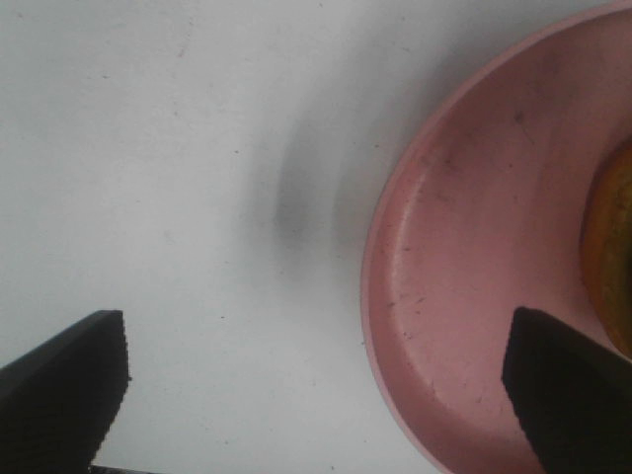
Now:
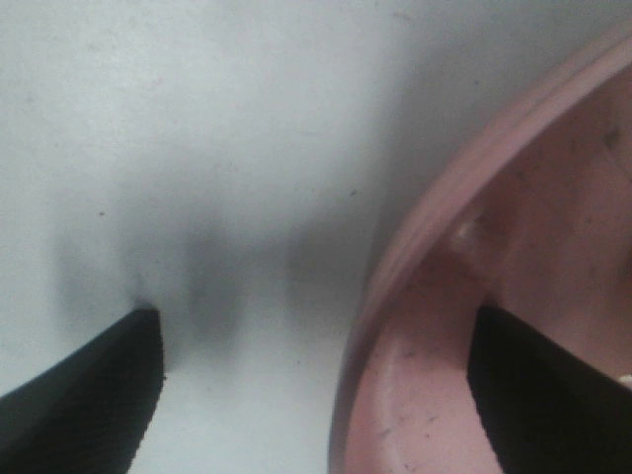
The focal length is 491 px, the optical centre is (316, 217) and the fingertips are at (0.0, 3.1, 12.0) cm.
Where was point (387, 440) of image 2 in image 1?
[393, 311]
